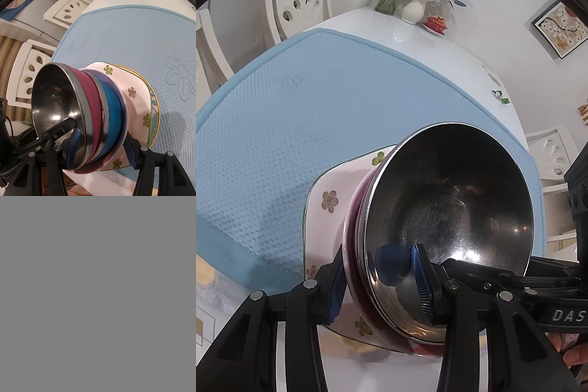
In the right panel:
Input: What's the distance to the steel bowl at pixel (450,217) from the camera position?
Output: 144 millimeters
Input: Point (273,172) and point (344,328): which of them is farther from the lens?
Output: Point (273,172)
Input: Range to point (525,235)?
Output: 127 millimeters
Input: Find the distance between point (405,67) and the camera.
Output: 327 millimeters
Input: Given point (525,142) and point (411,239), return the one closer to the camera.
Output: Point (411,239)
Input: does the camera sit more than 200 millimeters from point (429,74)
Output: Yep
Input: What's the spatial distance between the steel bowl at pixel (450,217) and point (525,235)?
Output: 72 millimeters
